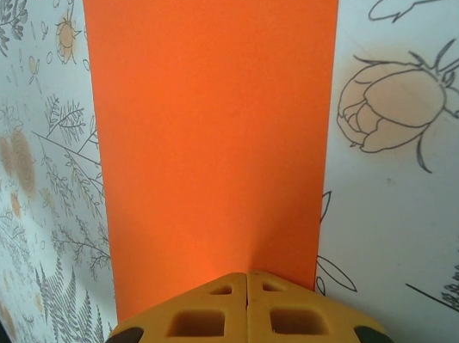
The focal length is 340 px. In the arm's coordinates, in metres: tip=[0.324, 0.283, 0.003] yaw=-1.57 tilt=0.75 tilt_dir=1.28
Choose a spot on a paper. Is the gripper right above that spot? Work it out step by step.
Paper: at (212, 106)
Spot straight below the gripper: (252, 286)
Offset right in the picture ≈ -0.014 m
Offset up in the picture ≈ 0.049 m
Picture right, in the arm's axes = (cos(yaw), sin(yaw)) = (cos(-1.57), sin(-1.57)) = (0.001, -1.000)
Picture up, in the arm's axes = (-sin(yaw), cos(yaw)) = (1.000, 0.001)
Move = offset right · picture right + offset up · picture up = -0.014 · (0.001, -1.000) + 0.049 · (1.000, 0.001) = (0.049, 0.014) m
New position = tip + move = (0.324, 0.283) + (0.049, 0.014) = (0.373, 0.297) m
Length of the move = √(0.049² + 0.014²) = 0.051 m
Lined up (within 0.02 m)? 0.051 ≥ 0.02, so no
